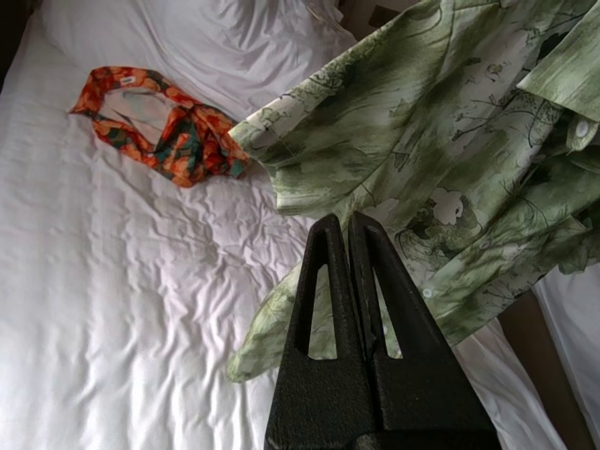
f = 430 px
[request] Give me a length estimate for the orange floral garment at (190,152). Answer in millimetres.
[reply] 450
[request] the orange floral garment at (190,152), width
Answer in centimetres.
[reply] 20
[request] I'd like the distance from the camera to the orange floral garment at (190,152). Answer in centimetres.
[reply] 102
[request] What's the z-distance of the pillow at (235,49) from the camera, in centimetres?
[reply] 106
